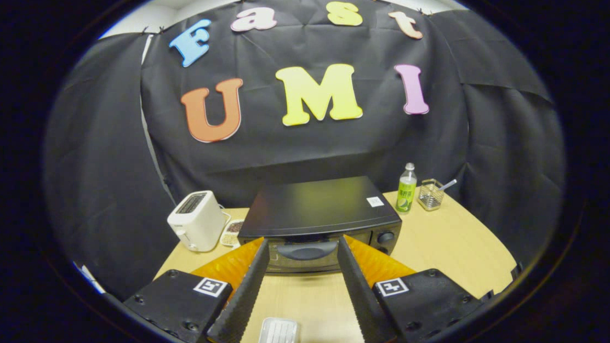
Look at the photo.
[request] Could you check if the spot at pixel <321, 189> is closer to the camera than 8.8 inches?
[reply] No.
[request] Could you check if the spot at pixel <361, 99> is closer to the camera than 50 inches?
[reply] Yes.
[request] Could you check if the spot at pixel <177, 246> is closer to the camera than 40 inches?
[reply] Yes.
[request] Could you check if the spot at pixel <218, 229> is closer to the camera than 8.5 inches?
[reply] No.
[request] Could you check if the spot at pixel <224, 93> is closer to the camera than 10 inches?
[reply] No.
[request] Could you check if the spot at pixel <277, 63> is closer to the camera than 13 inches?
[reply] No.
